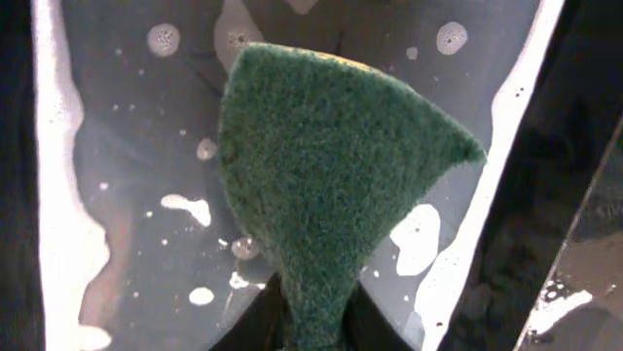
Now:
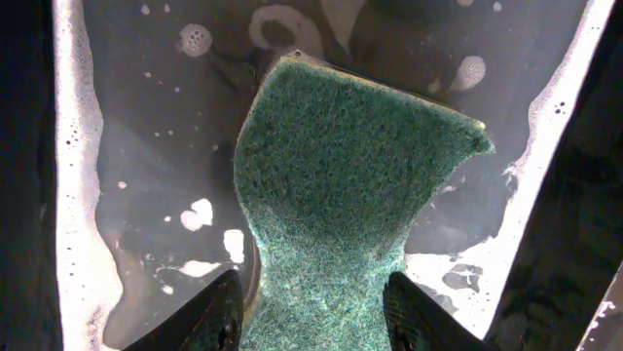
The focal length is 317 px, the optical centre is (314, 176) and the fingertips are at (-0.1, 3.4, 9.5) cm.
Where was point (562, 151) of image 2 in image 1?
[521, 134]
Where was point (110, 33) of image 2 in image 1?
[86, 28]
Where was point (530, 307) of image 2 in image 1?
[492, 279]
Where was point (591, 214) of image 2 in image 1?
[544, 189]
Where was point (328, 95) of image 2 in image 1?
[302, 80]
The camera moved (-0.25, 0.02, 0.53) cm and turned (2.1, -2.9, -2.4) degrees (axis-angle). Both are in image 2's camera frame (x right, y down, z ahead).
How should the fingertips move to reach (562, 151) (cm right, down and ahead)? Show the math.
In image 1: (521, 134)
Lens distortion: small
Without the rotation = (521, 134) rotated by (-2.1, 2.9, 2.4) degrees = (545, 154)
Parallax in x = 545 - 562 = -17 px
Pixels from centre = 545 - 314 = 231 px
Depth = (focal length * move right - pixels from centre * move ahead) / parallax = (317 * (-0.25) - 231 * 0.53) / (-17) = (-79.25 - 122.43) / (-17) = -201.68 / (-17) = 11.9 cm
Right of the camera ~ 9.5 cm
Down from the camera ~ -0.9 cm
Offset = (right, down, depth) - fingertips = (9.5, -0.9, 11.9) - (-0.1, 3.4, 9.5) = (9.6, -4.3, 2.4) cm
Between the fingers? no
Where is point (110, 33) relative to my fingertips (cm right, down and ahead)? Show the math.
In image 1: (86, 28)
Lens distortion: small
Without the rotation = (86, 28) rotated by (-2.1, 2.9, 2.4) degrees = (119, 38)
Parallax in x = 119 - 110 = 9 px, too small to triangulate
Estimated depth ~ 9.6 cm
Right of the camera = (x - centre x) * depth / focal length = (110 - 314) * 9.6 / 317 = -6.2 cm
Down from the camera = (y - centre y) * depth / focal length = (33 - 176) * 9.6 / 317 = -4.3 cm
Offset = (right, down, depth) - fingertips = (-6.2, -4.3, 9.6) - (-0.1, 3.4, 9.5) = (-6.1, -7.7, 0.1) cm
Between the fingers? no
